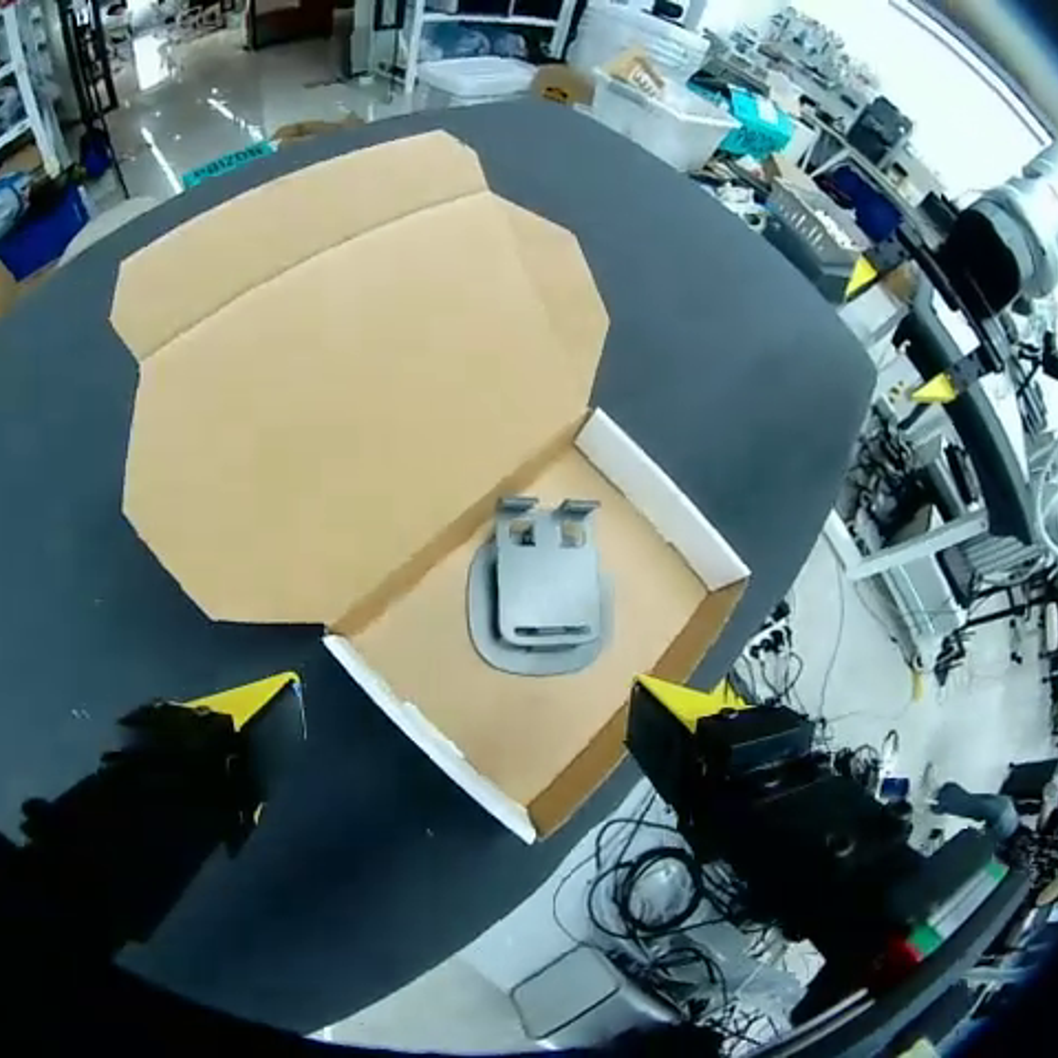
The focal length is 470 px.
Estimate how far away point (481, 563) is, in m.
0.26
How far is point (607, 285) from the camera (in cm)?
35.7
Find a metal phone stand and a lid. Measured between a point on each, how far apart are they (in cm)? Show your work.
Metal phone stand: at (547, 598), depth ~ 23.7 cm
Lid: at (358, 375), depth ~ 18.5 cm
Offset across the image ~ 13.4 cm
Depth offset = 23.7 - 18.5 = 5.2 cm
Total distance = sqrt(offset across the image**2 + depth offset**2) = sqrt(13.4**2 + 5.2**2) = 14.4 cm
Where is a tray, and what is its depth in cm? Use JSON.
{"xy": [642, 472], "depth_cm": 26.0}
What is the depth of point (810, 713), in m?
1.04
